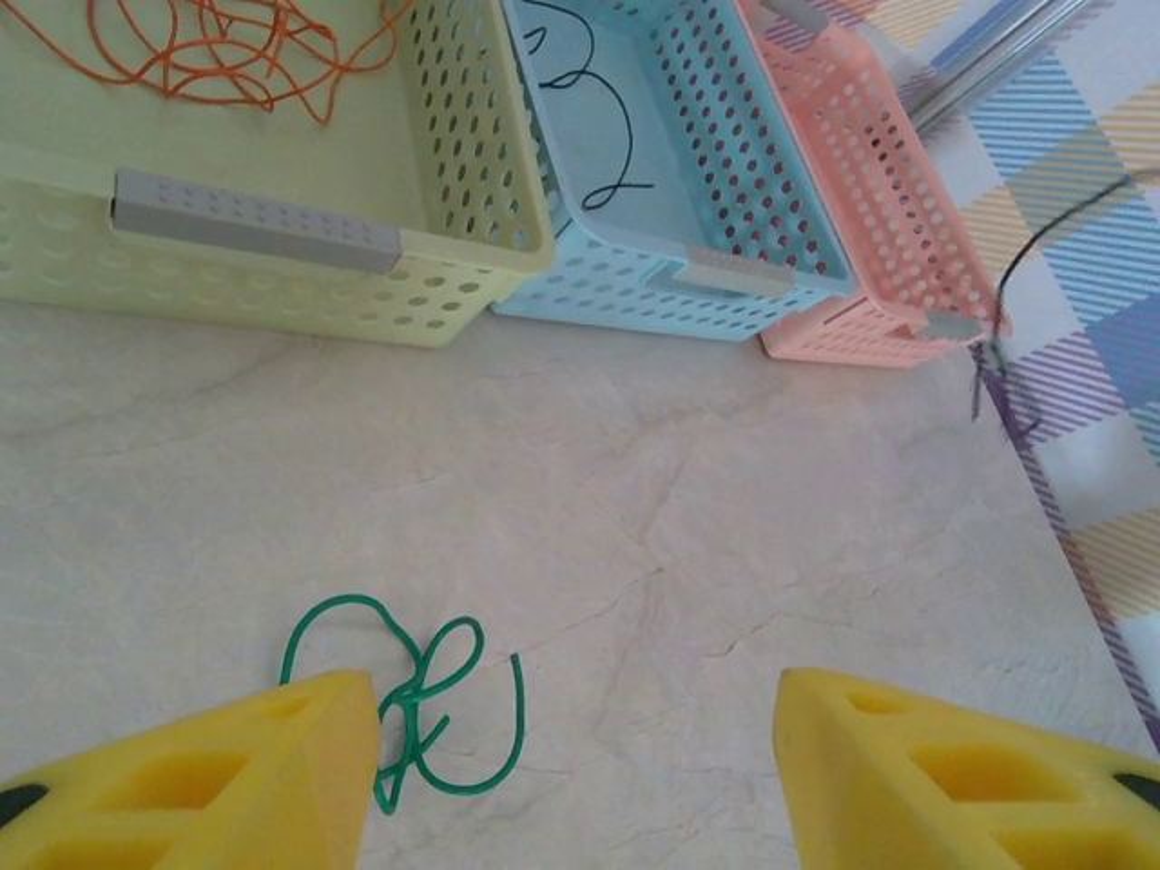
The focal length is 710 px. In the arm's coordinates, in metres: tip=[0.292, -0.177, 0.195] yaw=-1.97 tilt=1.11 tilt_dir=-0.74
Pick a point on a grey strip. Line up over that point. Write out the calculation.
Grey strip: at (734, 276)
Going straight down, the gripper lands at: (247, 801)
Gap right in the picture ≈ 0.152 m
Gap up in the picture ≈ 0.225 m
Picture right, in the arm's axes = (cos(yaw), sin(yaw)) = (cos(-1.97), sin(-1.97)) = (-0.389, -0.921)
Picture up, in the arm's axes = (-sin(yaw), cos(yaw)) = (0.921, -0.389)
Move = gap right × picture right + gap up × picture up = 0.152 × (-0.389, -0.921) + 0.225 × (0.921, -0.389) = (0.148, -0.228) m
Target = tip + move = (0.292, -0.177) + (0.148, -0.228) = (0.440, -0.405) m
Length of the move = √(0.148² + (-0.228)²) = 0.272 m
Lined up before the move (within 0.02 m)? 0.272 ≥ 0.02, so no
